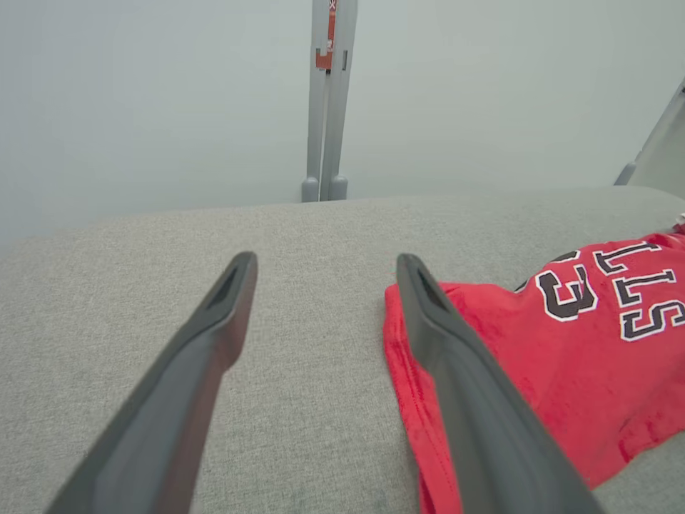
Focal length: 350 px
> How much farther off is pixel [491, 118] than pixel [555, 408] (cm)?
Around 59.2 cm, I think.
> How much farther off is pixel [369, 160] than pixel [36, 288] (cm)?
Around 50.1 cm, I think.
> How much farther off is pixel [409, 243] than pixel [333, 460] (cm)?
Around 18.0 cm, I think.
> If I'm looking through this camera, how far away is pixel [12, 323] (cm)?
Approximately 28.0 cm.
